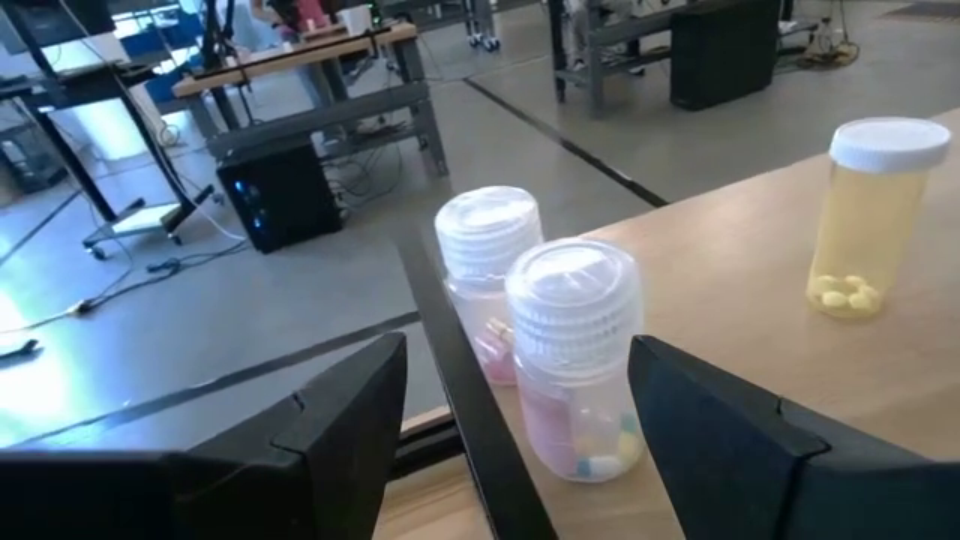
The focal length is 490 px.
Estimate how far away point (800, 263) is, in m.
0.193
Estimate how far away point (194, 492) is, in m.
0.036
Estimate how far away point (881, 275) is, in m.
0.159
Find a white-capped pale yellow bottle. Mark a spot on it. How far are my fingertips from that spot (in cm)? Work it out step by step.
Where the fingertips would meet: at (528, 358), depth ≈ 11.0 cm
White-capped pale yellow bottle: at (888, 150), depth ≈ 13.4 cm
Forward = object depth - fingertip depth = 13.4 - 11.0 = 2.4 cm
Right of the fingertips ≈ 10.3 cm
Down from the fingertips ≈ -5.3 cm
Total distance = sqrt(forward^2 + right^2 + down^2) = sqrt(2.4^2 + 10.3^2 + (-5.3)^2) = 11.8 cm
